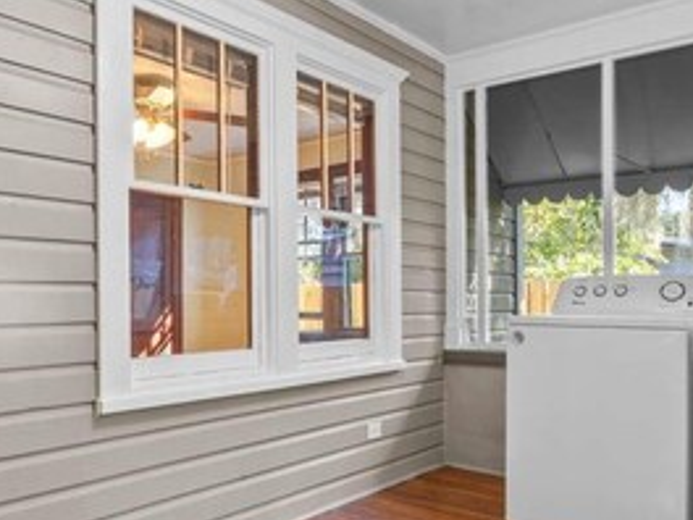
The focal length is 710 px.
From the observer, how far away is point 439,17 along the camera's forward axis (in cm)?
391

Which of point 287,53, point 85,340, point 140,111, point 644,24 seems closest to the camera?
point 85,340

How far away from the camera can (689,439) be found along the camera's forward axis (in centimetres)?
280

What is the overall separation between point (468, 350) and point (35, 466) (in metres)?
2.77

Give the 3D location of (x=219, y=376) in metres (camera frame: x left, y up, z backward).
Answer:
(0.54, -0.49, -2.86)

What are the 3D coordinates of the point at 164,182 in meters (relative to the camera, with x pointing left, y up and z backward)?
(0.71, 0.29, -2.68)

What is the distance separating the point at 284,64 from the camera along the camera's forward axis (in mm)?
3216

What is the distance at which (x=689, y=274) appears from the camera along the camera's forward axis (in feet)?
11.6

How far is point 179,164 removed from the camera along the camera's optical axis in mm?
2764

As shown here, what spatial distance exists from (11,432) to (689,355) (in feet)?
8.04

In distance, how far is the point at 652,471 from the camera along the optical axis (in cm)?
285

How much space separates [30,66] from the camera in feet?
7.04

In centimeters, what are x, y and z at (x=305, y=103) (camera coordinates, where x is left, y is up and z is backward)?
(22, 75, -352)

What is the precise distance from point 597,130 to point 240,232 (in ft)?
7.09

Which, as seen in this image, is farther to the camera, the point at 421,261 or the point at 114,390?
the point at 421,261

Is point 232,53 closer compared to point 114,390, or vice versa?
point 114,390

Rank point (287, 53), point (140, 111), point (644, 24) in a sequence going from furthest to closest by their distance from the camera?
1. point (644, 24)
2. point (287, 53)
3. point (140, 111)

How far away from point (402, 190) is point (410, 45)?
837 millimetres

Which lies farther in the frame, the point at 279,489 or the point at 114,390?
the point at 279,489

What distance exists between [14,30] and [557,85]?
307 centimetres

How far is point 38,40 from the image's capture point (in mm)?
2177

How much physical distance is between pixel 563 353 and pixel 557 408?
24 cm

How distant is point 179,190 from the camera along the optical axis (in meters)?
2.71
